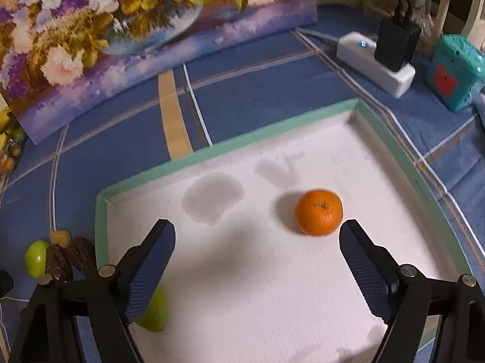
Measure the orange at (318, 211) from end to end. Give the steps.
True size ≈ 3.6 cm
Endpoints: (318, 189), (318, 235)
Size in the image = 235 − 189 = 46 px
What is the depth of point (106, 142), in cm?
27.7
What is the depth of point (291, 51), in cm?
33.6
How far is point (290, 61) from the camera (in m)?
0.320
